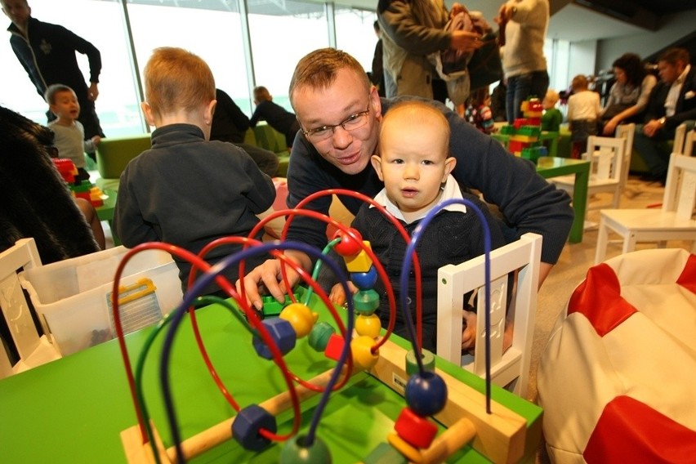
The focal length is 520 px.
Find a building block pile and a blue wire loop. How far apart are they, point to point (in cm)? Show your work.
Building block pile: pixel (527, 131), depth ≈ 196.2 cm
Blue wire loop: pixel (406, 283), depth ≈ 41.4 cm
Difference across the image ≈ 76.2 cm
Depth difference = 196.2 - 41.4 = 154.8 cm
Total distance = √(difference across the image² + depth difference²) = √(76.2² + 154.8²) = 172.5 cm
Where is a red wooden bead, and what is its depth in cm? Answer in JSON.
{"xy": [415, 429], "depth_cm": 43.1}
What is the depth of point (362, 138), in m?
0.85
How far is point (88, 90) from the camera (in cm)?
266.7
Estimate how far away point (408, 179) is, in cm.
74.5
